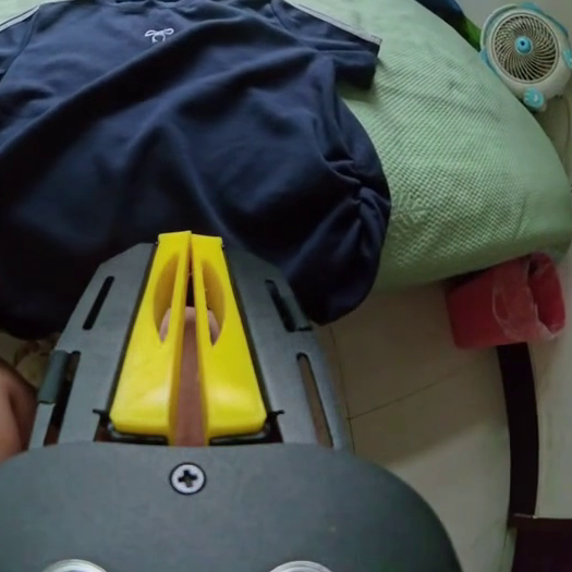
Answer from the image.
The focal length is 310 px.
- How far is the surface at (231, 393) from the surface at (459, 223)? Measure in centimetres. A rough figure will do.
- 36 cm
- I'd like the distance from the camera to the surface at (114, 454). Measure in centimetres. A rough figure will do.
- 5 cm
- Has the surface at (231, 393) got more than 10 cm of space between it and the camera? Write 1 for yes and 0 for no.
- 0
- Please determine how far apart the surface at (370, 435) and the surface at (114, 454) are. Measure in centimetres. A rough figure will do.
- 80 cm
